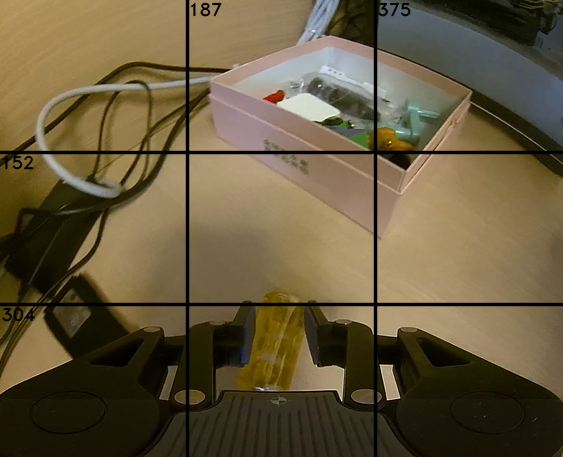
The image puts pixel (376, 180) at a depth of 188 mm.
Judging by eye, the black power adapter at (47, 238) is 189 mm from the camera.
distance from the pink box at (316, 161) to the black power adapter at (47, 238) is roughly 223 mm
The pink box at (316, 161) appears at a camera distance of 219 mm.
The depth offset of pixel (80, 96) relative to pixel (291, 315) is 45 mm.
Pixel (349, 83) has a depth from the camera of 317 mm.
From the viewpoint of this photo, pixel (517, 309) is 179 mm away.
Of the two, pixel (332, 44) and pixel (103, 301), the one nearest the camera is pixel (103, 301).
